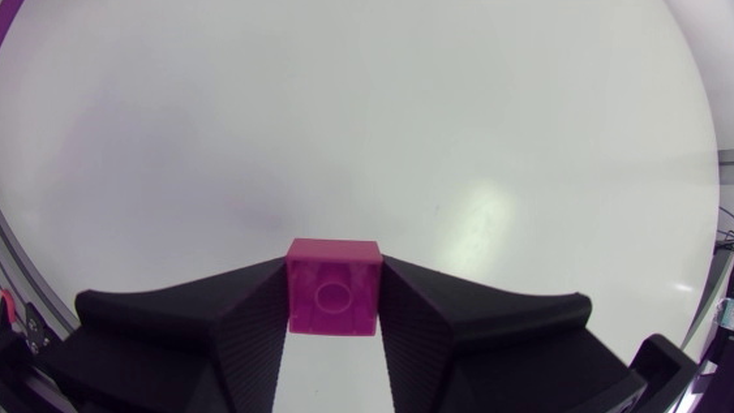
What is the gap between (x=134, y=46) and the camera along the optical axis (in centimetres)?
16.9

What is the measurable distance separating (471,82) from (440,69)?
1.01 inches

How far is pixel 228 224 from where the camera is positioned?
186 millimetres

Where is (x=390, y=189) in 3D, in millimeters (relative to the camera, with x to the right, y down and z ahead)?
(15, -11, 194)

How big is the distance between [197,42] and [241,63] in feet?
0.16

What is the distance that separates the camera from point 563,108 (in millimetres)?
204

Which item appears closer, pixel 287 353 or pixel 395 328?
pixel 395 328

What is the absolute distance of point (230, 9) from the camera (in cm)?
17.7

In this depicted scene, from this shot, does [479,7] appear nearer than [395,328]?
No

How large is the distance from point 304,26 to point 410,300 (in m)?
0.20

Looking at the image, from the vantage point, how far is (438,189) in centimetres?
19.7

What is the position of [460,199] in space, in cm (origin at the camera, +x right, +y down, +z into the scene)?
(6.5, -0.4, 19.9)

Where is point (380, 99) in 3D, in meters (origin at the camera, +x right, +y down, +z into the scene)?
(0.010, -0.072, 0.191)

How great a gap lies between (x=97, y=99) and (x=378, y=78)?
24.9 cm

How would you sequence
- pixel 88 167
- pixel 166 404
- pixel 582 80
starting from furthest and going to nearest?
pixel 582 80 → pixel 88 167 → pixel 166 404

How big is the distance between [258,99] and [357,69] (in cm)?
7.2

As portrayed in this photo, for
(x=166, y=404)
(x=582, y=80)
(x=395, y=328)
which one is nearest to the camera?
(x=166, y=404)

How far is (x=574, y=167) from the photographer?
0.21 metres

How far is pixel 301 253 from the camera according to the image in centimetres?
9.4

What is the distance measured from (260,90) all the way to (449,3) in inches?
6.50

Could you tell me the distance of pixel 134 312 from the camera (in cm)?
3.6

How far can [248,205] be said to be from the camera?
7.35 inches
